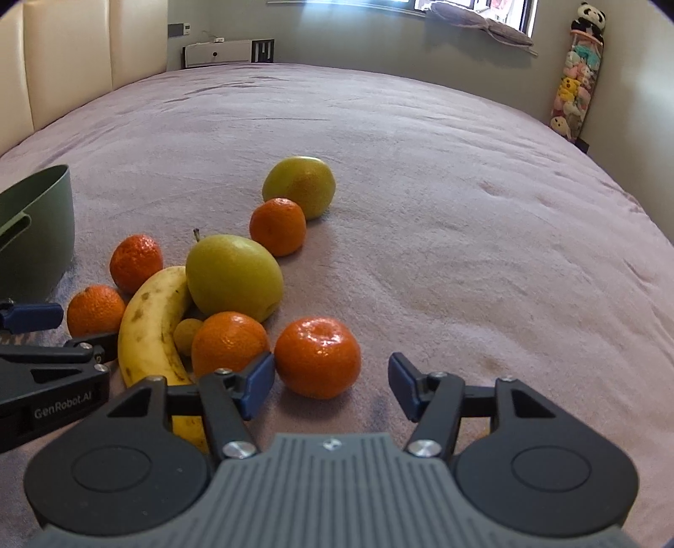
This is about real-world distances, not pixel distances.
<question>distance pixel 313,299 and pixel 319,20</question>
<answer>approx. 2178 mm</answer>
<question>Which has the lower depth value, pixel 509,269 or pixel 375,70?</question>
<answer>pixel 509,269</answer>
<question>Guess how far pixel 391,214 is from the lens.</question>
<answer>approx. 307 mm</answer>
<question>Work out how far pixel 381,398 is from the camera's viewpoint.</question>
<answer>approx. 170 mm</answer>
